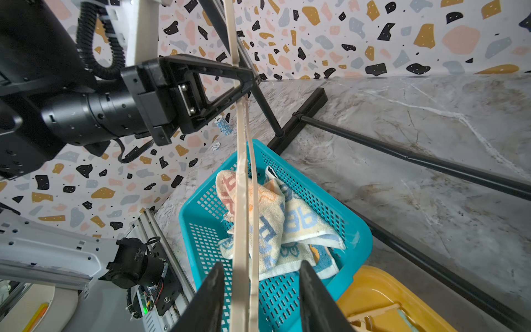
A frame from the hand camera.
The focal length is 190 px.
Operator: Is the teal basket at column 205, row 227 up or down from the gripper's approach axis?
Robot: down
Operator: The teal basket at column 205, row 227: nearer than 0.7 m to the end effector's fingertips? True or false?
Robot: true
